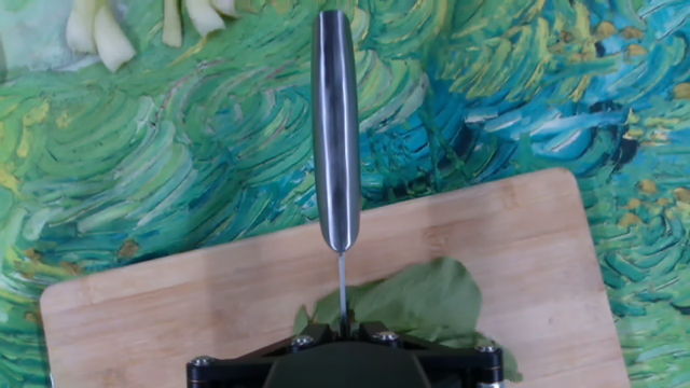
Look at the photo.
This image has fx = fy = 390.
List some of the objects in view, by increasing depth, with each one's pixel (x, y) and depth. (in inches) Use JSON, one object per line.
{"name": "green leaf vegetable", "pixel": [438, 301], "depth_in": 7.8}
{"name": "wooden cutting board", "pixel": [526, 241], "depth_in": 7.9}
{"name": "white vegetable stalk", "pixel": [171, 27], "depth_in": 10.9}
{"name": "white vegetable stalk", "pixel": [113, 47], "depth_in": 11.0}
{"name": "white vegetable stalk", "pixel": [80, 24], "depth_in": 11.3}

